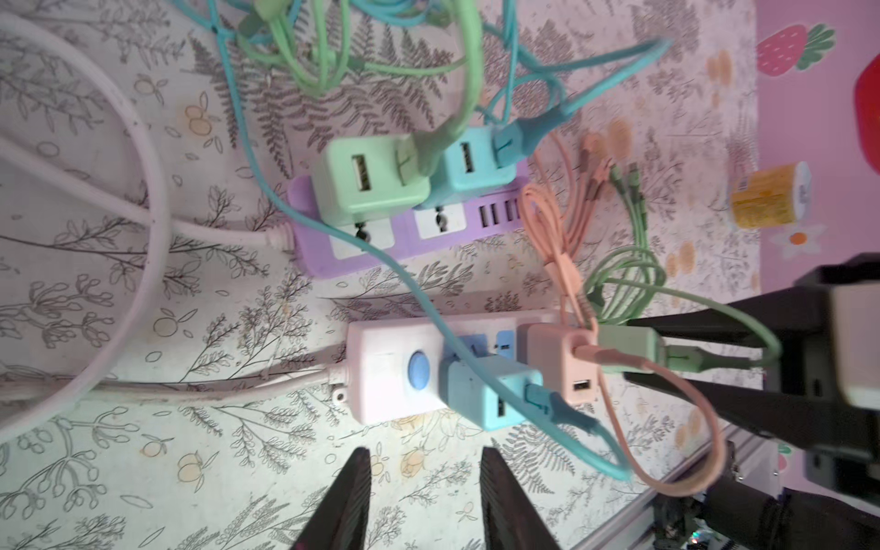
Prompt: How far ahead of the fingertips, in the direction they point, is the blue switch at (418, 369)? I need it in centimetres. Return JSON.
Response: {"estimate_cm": 7.8}

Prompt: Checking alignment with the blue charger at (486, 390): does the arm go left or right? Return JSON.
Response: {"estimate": "right"}

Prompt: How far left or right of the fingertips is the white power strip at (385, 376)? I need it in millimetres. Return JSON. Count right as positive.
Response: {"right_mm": -21}

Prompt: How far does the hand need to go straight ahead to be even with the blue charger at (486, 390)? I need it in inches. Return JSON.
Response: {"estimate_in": 2.0}

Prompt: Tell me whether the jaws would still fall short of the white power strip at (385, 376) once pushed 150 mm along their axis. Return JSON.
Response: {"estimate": false}

